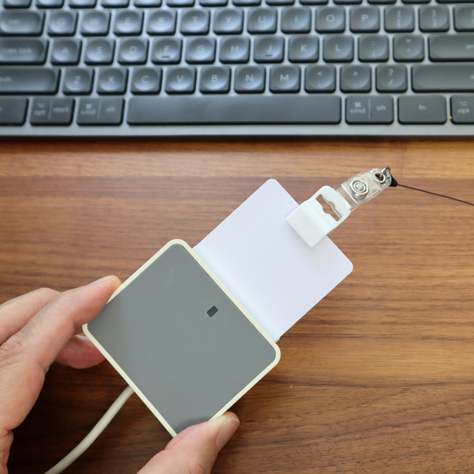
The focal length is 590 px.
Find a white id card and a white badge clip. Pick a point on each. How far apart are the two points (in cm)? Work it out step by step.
White id card: pixel (271, 260), depth ~ 26.5 cm
White badge clip: pixel (339, 204), depth ~ 26.9 cm
Difference in the image plane ~ 4.0 cm
Depth difference = 26.9 - 26.5 = 0.4 cm
Distance = sqrt(difference in the image plane**2 + depth difference**2) = sqrt(4.0**2 + 0.4**2) = 4.0 cm
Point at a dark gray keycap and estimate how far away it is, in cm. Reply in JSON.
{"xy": [235, 110], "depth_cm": 31.6}
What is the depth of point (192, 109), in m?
0.318
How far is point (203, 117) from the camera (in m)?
0.317
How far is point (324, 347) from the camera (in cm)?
29.3
